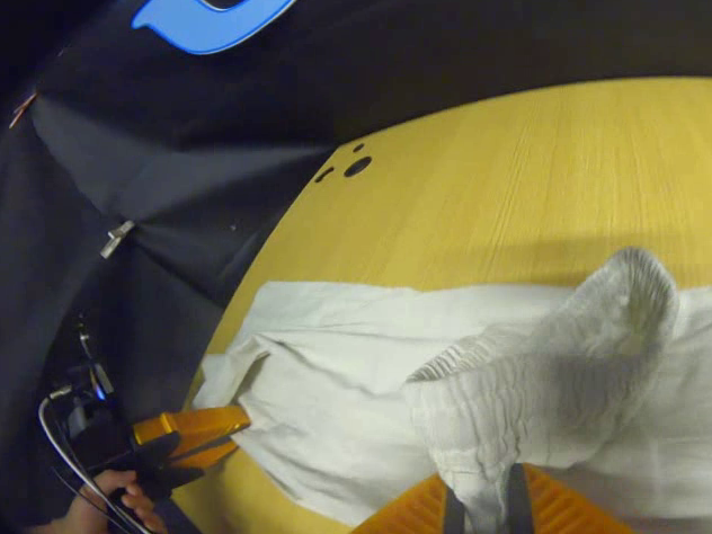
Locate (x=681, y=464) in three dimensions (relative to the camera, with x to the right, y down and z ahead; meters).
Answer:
(0.133, 0.096, 0.085)

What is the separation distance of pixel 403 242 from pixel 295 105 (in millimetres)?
409

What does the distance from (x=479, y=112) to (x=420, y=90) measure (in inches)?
4.14

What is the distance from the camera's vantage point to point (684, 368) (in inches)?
4.36

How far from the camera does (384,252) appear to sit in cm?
38.6

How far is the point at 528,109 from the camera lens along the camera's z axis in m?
0.413

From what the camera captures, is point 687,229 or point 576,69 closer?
point 687,229

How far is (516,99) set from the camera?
0.457m

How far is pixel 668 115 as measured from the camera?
0.250 metres

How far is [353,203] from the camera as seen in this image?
0.521 meters

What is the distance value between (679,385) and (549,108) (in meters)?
0.424

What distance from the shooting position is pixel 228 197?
78.8 centimetres

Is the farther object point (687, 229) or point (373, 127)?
point (373, 127)

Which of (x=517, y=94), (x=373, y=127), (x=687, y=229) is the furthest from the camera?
(x=373, y=127)

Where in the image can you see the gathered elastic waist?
[535, 376]

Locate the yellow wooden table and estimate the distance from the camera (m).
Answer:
[613,162], 0.255 m

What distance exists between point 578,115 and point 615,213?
208 millimetres

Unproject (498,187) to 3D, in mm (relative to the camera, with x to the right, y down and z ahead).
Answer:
(135, -93, 332)

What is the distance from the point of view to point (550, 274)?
23.1 cm
